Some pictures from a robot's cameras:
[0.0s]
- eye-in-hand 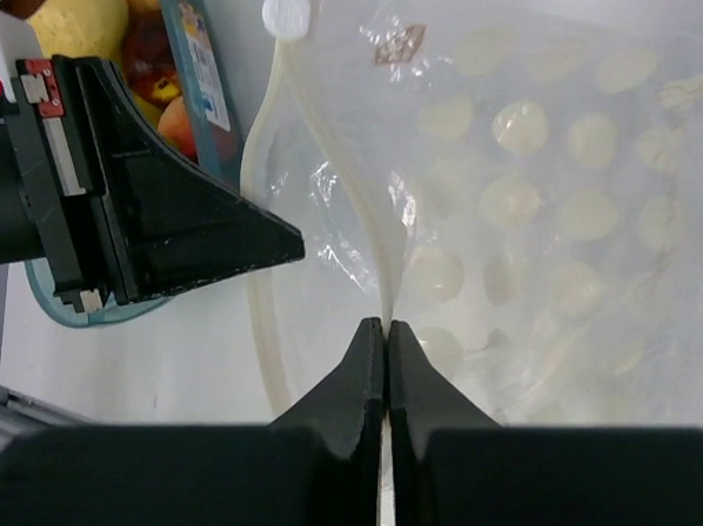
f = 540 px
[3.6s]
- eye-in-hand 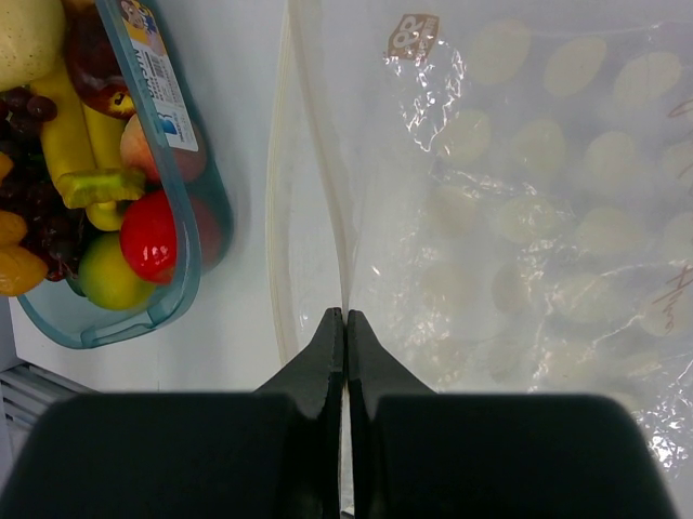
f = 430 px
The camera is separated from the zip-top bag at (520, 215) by 28.1 centimeters.
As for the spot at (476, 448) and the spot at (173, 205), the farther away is the spot at (173, 205).
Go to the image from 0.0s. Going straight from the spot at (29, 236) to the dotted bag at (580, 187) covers 26.9 centimeters.
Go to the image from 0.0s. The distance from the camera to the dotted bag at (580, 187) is 29.6 centimeters.
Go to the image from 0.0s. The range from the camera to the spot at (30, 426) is 66.4 centimeters.
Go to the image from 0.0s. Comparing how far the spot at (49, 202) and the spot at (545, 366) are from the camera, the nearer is the spot at (49, 202).
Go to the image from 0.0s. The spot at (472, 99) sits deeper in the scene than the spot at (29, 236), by 10.3 centimeters.
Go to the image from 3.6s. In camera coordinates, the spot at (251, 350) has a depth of 40.3 centimeters.
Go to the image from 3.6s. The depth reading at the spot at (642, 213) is 25.1 centimeters.
